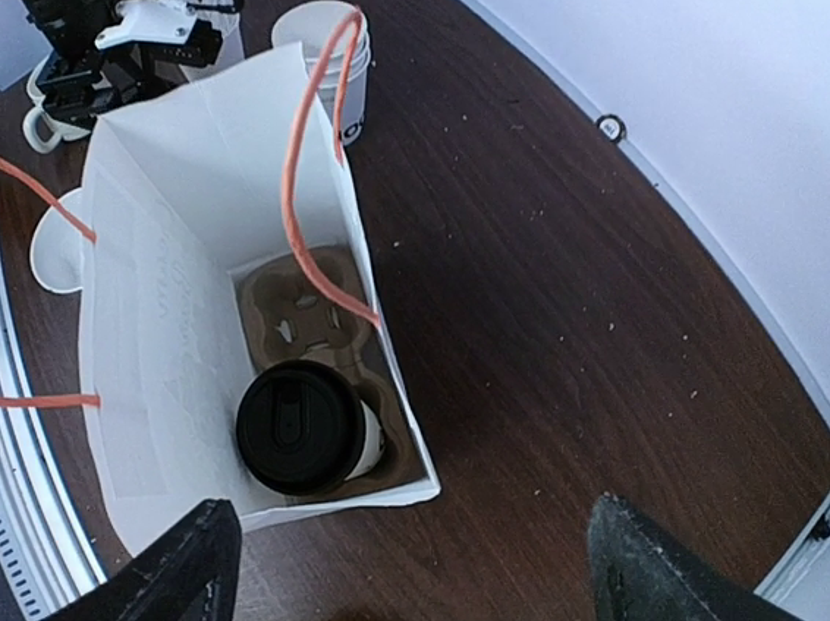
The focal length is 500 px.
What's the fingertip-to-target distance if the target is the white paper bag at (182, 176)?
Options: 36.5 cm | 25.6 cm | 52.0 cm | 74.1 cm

25.6 cm

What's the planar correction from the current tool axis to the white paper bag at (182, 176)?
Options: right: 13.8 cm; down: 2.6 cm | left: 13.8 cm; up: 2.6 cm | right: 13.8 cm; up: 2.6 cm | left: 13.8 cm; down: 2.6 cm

left: 13.8 cm; up: 2.6 cm

